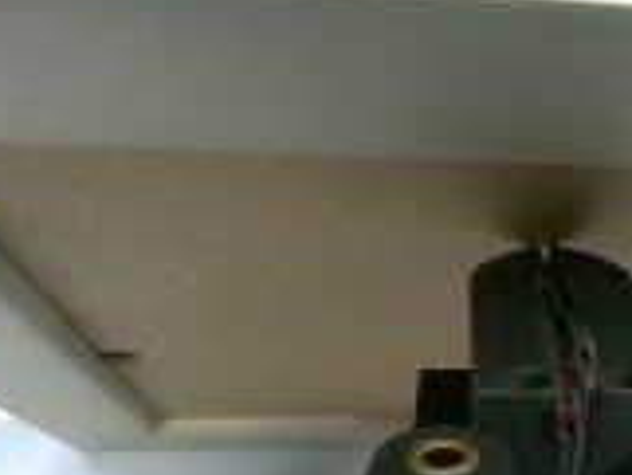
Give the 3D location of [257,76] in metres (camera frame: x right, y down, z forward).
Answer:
(-0.004, -0.011, 0.063)

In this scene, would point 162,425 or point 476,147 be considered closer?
point 476,147

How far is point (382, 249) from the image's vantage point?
115 mm

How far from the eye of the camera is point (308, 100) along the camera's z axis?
0.213ft

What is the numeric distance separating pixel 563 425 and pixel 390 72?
0.127ft

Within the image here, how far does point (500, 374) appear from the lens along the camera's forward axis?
0.268ft

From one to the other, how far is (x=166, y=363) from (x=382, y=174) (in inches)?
4.32

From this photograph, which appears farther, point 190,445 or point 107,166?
point 190,445

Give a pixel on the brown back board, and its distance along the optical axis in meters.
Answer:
(280, 284), 0.135 meters

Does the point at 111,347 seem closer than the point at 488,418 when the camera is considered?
No

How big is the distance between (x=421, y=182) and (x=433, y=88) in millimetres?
30

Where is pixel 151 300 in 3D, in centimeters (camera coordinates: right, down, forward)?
(-2.6, 1.0, 14.4)

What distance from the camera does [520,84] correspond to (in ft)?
0.203

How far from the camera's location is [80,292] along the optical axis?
0.452 feet

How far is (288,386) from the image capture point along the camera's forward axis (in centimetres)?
20.7

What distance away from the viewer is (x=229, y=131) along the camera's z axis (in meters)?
0.070

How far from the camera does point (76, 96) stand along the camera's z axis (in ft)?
0.216
